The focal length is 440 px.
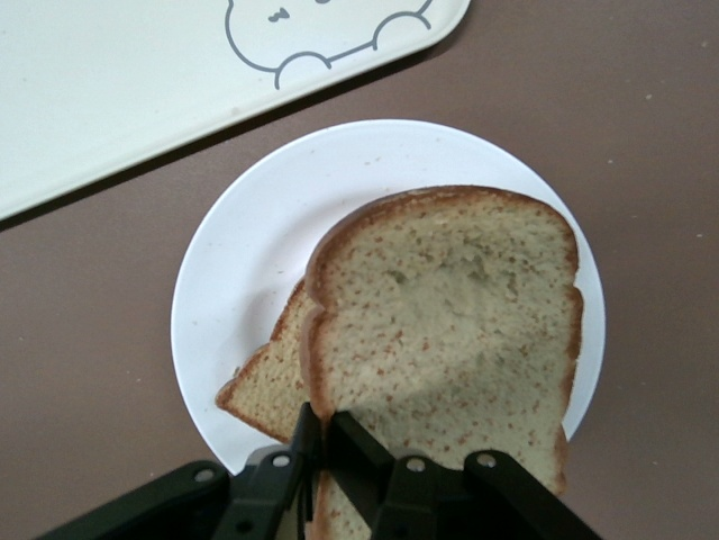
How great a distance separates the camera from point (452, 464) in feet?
0.544

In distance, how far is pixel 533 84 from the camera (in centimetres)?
23.6

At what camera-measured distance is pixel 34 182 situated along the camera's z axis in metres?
0.245

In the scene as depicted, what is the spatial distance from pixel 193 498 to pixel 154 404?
0.194 metres

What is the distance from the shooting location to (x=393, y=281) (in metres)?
0.144

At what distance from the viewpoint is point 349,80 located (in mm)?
237

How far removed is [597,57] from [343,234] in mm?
194

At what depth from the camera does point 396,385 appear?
153mm

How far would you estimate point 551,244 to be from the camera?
0.515 feet

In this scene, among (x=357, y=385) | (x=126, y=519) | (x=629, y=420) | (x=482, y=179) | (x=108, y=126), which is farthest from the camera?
(x=629, y=420)

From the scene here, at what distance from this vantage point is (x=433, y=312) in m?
0.151

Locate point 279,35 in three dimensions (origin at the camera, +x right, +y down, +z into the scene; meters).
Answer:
(-0.044, -0.126, 0.230)

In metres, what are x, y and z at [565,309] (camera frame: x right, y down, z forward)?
(0.077, 0.014, 0.164)

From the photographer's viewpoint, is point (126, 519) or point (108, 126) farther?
point (108, 126)

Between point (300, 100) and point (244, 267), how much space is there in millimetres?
97

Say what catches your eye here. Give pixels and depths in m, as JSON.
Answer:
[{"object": "plate", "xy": [225, 282], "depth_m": 0.231}]

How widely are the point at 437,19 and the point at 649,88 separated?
4.83 inches

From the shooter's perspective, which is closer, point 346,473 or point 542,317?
point 346,473
